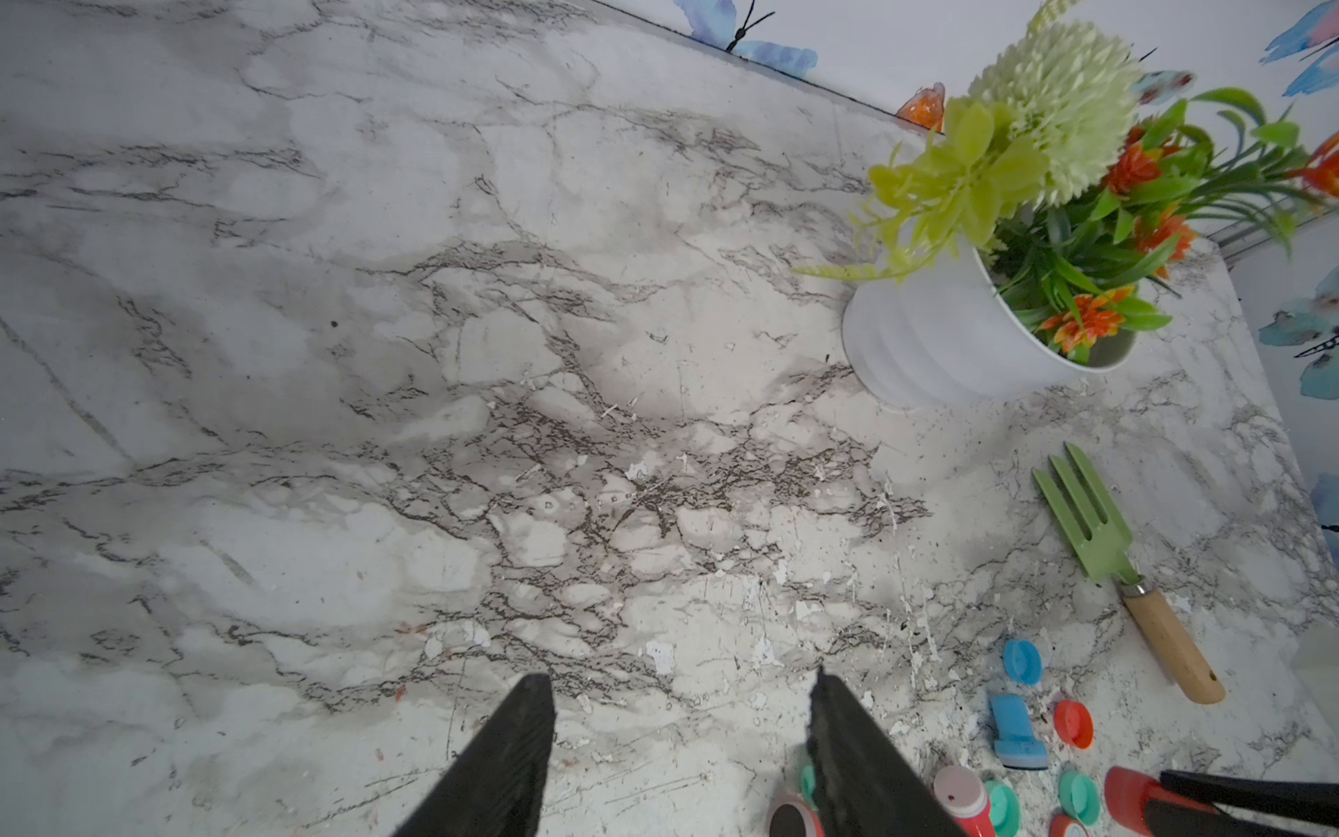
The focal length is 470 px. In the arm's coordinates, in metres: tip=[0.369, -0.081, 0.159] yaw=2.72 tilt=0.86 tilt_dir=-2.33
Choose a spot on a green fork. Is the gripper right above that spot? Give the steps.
Green fork: pixel (1095, 527)
Going straight down, the gripper lands at: (568, 637)
Error right in the image ≈ 0.404 m
Error up in the image ≈ 0.063 m
Image right, in the arm's axes = (cos(yaw), sin(yaw)) = (cos(2.72), sin(2.72)) = (-0.912, 0.409)
Image up, in the arm's axes = (-sin(yaw), cos(yaw)) = (-0.409, -0.912)
Move = error right * image right + error up * image up = 0.404 * (-0.912, 0.409) + 0.063 * (-0.409, -0.912) = (-0.394, 0.108) m
Target = tip + move = (0.369, -0.081) + (-0.394, 0.108) = (-0.025, 0.027) m
Length of the move = sqrt((-0.394)^2 + 0.108^2) = 0.409 m
Lined up (within 0.02 m)? 0.409 >= 0.02, so no
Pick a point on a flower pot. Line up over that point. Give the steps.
Flower pot: pixel (936, 341)
Going straight down, the gripper lands at: (568, 637)
Error right in the image ≈ 0.175 m
Error up in the image ≈ 0.139 m
Image right, in the arm's axes = (cos(yaw), sin(yaw)) = (cos(2.72), sin(2.72)) = (-0.912, 0.409)
Image up, in the arm's axes = (-sin(yaw), cos(yaw)) = (-0.409, -0.912)
Move = error right * image right + error up * image up = 0.175 * (-0.912, 0.409) + 0.139 * (-0.409, -0.912) = (-0.216, -0.055) m
Target = tip + move = (0.369, -0.081) + (-0.216, -0.055) = (0.153, -0.136) m
Length of the move = sqrt((-0.216)^2 + (-0.055)^2) = 0.223 m
Already lined up (within 0.02 m)? 0.223 >= 0.02, so no
